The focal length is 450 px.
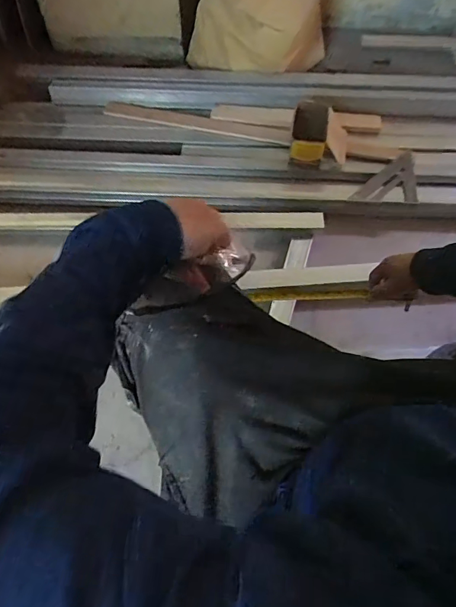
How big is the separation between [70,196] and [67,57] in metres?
0.611

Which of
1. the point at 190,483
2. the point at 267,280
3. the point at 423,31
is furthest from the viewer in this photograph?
the point at 423,31

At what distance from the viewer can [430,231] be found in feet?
3.436

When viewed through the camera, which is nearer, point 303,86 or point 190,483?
point 190,483

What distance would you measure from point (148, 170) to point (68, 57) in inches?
24.29

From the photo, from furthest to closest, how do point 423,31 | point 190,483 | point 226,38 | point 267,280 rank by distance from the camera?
point 423,31
point 226,38
point 267,280
point 190,483

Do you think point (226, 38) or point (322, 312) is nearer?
point (322, 312)

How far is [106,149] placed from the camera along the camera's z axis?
1.149 meters

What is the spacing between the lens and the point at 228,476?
0.468 m

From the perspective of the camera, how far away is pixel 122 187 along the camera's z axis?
1.084 meters

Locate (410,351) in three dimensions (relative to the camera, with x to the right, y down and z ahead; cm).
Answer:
(38.4, 10.1, 94.1)

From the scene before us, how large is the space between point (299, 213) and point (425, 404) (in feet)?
2.180

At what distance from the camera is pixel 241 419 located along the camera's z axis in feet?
1.555

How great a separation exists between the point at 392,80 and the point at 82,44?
0.911m

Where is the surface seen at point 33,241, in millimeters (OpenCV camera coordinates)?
(-474, -151, 1087)

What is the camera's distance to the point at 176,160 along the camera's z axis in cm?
112.2

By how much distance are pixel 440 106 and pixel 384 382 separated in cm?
93.3

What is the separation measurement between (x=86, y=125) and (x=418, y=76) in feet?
2.844

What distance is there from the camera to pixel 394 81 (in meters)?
1.133

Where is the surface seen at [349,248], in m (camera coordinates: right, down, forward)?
(0.285, -0.130, 1.046)

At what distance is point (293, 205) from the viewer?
1.054m

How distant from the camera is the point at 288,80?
1149 mm

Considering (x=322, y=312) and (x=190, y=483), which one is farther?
(x=322, y=312)
